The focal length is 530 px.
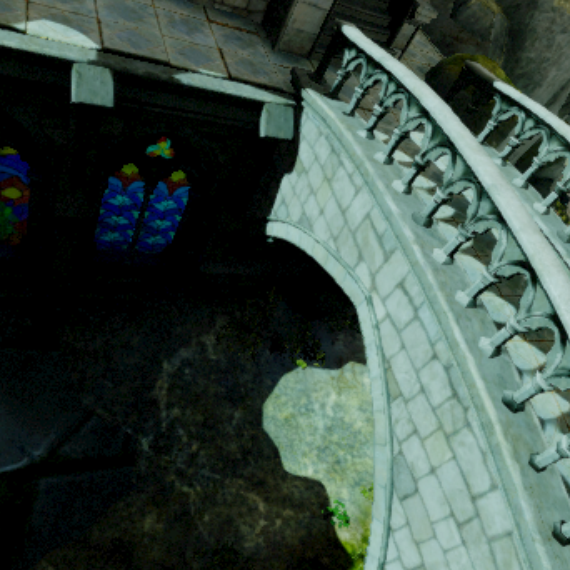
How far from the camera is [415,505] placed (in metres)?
6.99

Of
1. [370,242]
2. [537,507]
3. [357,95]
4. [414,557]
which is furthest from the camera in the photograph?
[357,95]

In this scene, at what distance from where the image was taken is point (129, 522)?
10.2 m

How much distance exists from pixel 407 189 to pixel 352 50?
2881 mm

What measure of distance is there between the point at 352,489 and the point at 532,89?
11855mm

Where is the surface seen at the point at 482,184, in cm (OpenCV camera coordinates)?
(230, -117, 634)

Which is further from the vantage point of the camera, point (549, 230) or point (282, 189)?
point (282, 189)

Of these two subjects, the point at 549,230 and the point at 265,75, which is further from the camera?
the point at 265,75

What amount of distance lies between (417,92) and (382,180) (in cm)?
125

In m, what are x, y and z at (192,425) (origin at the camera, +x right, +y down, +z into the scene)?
(-2.09, 3.17, 11.84)

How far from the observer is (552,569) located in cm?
522

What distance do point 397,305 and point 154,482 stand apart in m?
6.71

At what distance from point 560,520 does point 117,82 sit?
8.28 meters

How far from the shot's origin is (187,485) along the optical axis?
11.1 meters

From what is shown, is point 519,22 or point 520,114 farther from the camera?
point 519,22

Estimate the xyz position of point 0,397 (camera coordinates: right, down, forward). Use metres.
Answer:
(-5.86, 2.32, 10.76)

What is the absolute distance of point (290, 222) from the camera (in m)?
10.0

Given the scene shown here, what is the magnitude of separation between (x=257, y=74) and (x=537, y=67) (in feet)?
29.9

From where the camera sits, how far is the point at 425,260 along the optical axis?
6889 mm

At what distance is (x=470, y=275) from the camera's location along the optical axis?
25.1ft

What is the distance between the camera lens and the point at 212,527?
1061 centimetres

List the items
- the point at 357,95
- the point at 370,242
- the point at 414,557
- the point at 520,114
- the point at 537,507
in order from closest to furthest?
the point at 537,507
the point at 414,557
the point at 370,242
the point at 357,95
the point at 520,114

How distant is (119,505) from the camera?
10.4 metres
